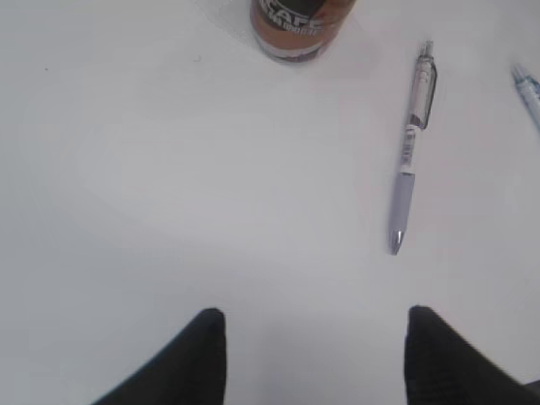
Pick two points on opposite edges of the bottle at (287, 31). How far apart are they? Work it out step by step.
Real size ≈ 4.9 cm
Opposite edges: (255, 31), (338, 31)
Size in pixels = 338 - 255 = 83 px
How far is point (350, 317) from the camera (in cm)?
29.9
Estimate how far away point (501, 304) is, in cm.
32.1
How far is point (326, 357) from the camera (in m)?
0.29
